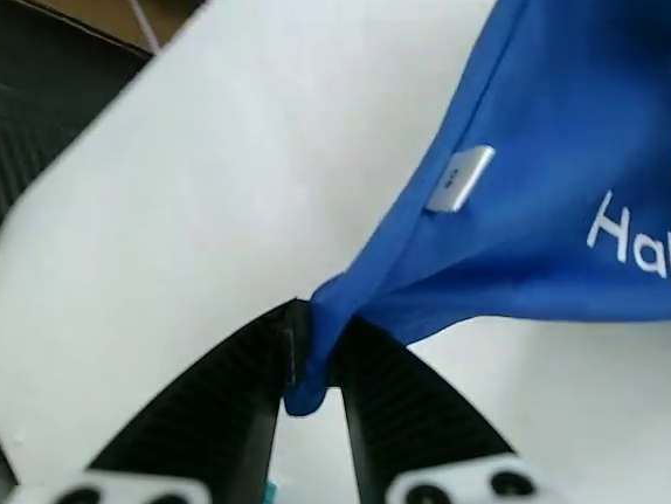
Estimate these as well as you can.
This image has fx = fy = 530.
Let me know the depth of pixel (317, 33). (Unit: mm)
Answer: 373mm
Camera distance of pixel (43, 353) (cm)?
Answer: 47.0cm
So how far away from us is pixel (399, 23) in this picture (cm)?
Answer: 34.9cm
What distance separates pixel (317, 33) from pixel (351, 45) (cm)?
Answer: 2.8cm
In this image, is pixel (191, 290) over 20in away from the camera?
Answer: No
